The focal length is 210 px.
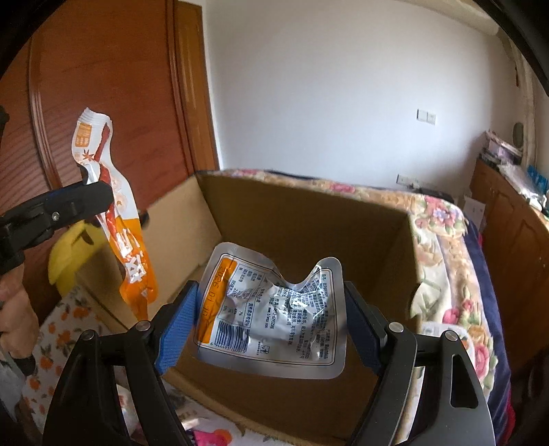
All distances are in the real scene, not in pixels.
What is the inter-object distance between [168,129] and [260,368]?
105.7 centimetres

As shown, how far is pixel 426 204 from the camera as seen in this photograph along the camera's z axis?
84.3 centimetres

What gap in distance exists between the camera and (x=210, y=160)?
2.006 meters

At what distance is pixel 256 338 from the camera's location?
0.088m

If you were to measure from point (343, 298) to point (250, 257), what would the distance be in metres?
0.054

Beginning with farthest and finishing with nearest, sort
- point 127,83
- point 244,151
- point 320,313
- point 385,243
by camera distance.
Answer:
point 244,151 → point 127,83 → point 385,243 → point 320,313

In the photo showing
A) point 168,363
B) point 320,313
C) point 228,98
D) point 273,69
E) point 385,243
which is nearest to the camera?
point 168,363

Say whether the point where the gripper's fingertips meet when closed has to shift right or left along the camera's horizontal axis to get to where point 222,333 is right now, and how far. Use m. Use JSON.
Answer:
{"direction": "left", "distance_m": 0.023}

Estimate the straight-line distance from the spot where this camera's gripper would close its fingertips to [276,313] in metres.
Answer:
0.037

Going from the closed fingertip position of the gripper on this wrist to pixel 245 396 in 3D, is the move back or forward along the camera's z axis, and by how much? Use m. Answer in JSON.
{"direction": "forward", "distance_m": 0.034}

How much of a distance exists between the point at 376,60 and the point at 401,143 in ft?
2.322

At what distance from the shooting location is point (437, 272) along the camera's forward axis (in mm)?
554

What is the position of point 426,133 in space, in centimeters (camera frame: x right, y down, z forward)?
(125.8, -74.7, 122.6)

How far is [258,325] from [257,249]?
0.827 ft

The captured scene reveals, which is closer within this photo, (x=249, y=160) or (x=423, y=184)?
(x=423, y=184)

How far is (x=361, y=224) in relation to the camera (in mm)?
232

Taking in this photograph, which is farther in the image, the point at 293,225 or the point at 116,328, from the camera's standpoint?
the point at 293,225

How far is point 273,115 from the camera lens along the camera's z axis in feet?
5.554

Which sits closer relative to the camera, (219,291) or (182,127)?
(219,291)

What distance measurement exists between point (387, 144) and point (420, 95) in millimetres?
530

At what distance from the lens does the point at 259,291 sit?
9.9 cm

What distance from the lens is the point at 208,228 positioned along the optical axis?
1.100 feet

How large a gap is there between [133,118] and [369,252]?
0.937 metres

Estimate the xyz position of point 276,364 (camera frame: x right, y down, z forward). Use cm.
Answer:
(0.3, 6.5, 8.5)

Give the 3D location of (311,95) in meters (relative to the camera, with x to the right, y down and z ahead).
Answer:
(0.342, -1.071, 1.461)

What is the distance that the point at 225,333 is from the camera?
89 millimetres

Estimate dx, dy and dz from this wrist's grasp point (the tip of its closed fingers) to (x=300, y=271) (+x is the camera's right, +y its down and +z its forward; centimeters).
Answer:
(4.5, 3.0, 17.7)
